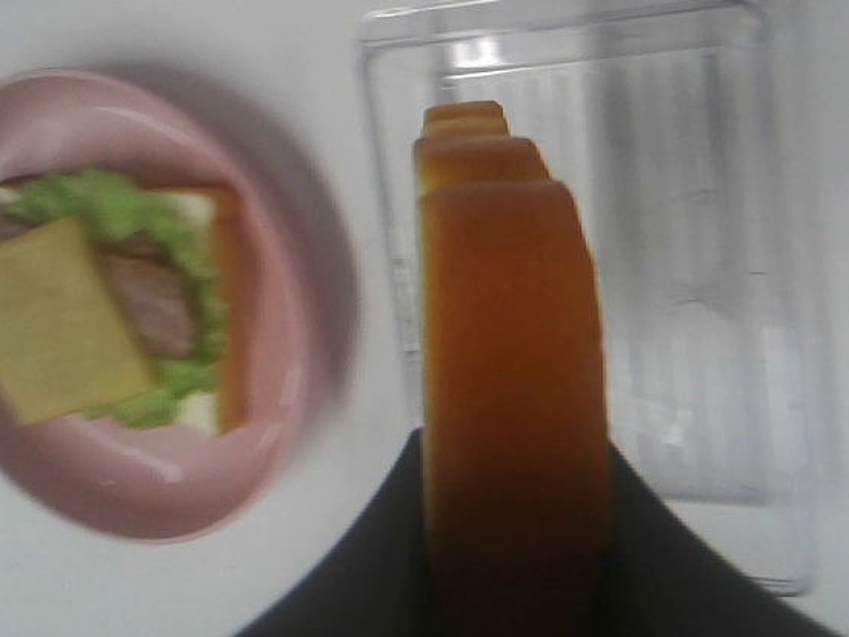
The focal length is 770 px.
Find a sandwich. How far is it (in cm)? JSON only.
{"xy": [119, 270], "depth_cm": 31.6}
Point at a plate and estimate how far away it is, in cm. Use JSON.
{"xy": [171, 483], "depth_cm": 36.1}
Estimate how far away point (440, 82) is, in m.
0.303
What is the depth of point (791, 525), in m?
0.294
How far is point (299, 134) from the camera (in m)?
0.323
